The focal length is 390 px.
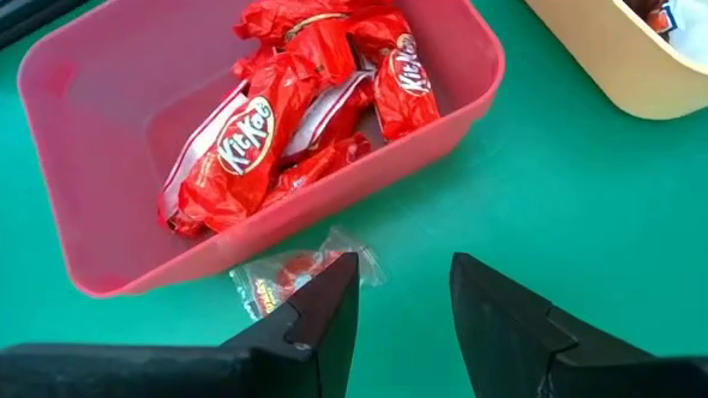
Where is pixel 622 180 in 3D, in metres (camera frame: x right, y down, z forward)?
(0.129, -0.009, 0.184)

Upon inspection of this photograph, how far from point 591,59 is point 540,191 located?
0.209ft

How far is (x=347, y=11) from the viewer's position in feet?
0.625

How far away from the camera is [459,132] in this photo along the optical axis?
0.161 m

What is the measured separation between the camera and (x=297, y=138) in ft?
0.616

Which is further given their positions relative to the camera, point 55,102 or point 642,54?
point 55,102

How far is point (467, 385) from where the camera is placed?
179 mm

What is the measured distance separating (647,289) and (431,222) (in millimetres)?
101

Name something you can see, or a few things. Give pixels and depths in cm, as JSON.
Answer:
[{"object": "red tray", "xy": [90, 80], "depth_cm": 20.2}]

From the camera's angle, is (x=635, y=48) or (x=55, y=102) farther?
(x=55, y=102)

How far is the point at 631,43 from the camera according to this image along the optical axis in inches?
5.65

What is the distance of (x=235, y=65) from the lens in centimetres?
21.6

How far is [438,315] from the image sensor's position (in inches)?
7.38

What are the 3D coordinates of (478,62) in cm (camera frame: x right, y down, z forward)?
(4.9, -5.4, 15.3)

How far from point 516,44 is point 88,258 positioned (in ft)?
0.754

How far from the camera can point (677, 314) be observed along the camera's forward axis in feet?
0.554

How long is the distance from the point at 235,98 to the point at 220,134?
0.091 ft
